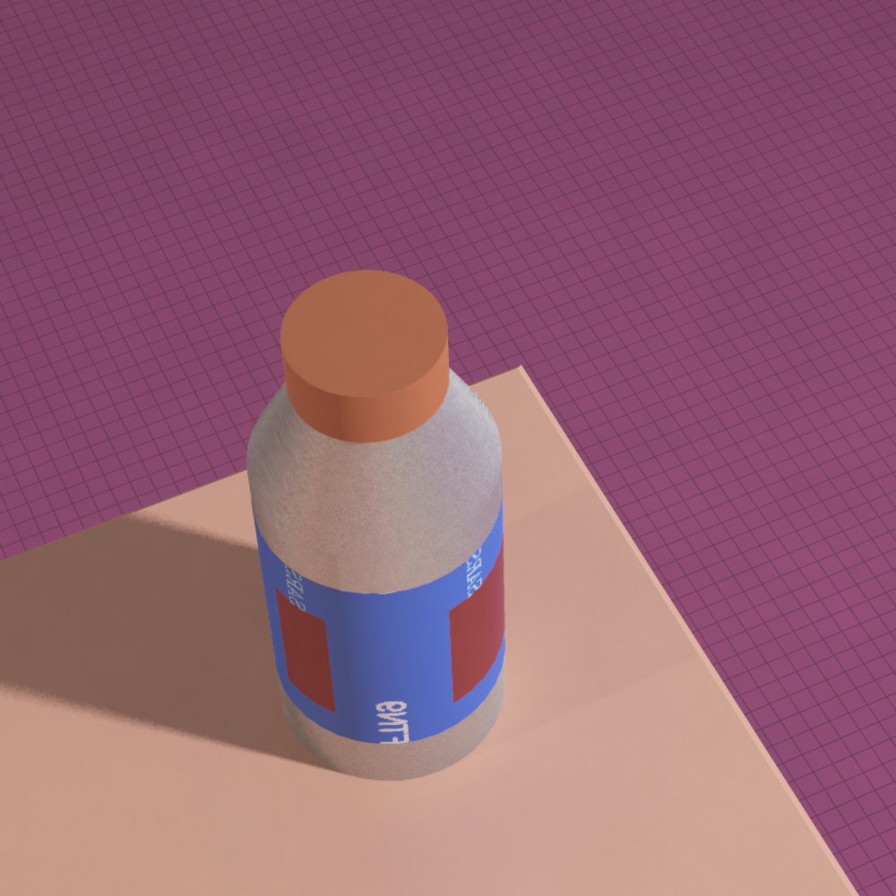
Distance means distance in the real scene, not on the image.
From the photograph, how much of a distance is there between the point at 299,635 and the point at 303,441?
52 mm

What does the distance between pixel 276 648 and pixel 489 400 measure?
102mm

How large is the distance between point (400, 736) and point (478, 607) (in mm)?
38

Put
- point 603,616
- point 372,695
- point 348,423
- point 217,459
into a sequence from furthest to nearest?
point 217,459
point 603,616
point 372,695
point 348,423

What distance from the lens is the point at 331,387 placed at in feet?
1.429

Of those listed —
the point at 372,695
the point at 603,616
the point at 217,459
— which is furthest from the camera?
the point at 217,459

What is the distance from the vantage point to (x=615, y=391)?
1.562 metres

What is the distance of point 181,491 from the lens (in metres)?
1.523

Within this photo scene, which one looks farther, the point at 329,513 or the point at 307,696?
the point at 307,696

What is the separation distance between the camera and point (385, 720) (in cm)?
50.1

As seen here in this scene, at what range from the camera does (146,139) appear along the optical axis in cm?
171.3

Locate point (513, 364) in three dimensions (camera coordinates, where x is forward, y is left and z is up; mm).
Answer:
(1578, -42, 53)

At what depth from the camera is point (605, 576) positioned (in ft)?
1.805

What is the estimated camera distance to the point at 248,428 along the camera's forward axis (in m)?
1.552

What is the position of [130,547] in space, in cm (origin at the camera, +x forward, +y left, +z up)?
(55.9, 7.2, -2.2)

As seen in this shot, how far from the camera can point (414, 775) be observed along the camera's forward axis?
1.702 ft

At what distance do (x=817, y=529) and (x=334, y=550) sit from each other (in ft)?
3.490

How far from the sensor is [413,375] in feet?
1.433

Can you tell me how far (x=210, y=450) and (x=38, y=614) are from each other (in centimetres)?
99.6

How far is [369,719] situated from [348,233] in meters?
1.170

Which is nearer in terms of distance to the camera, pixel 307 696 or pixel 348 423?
pixel 348 423

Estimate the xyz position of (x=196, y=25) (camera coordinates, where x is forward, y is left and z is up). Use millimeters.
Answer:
(1783, 181, 304)

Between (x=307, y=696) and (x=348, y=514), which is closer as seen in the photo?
(x=348, y=514)
